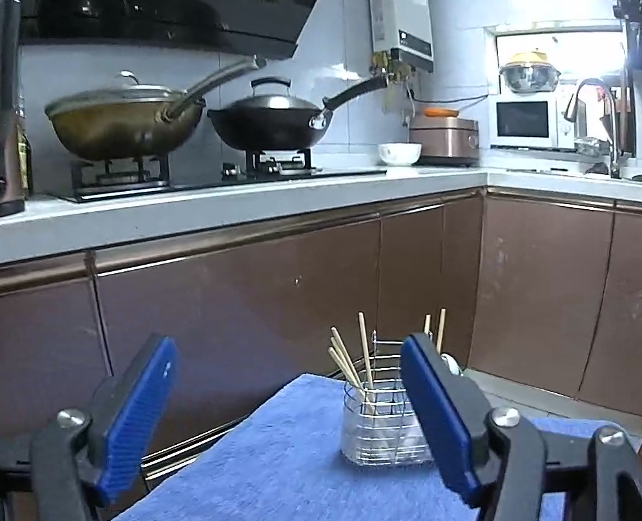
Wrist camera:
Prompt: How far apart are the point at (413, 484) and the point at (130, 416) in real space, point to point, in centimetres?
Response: roughly 46.4 centimetres

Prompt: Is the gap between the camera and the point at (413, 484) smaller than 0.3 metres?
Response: no

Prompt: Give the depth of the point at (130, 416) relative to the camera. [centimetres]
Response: roughly 8.0 centimetres

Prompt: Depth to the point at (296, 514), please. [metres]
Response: roughly 0.391 metres

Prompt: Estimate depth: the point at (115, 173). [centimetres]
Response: roughly 67.0 centimetres

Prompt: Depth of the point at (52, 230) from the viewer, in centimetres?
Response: roughly 36.4 centimetres

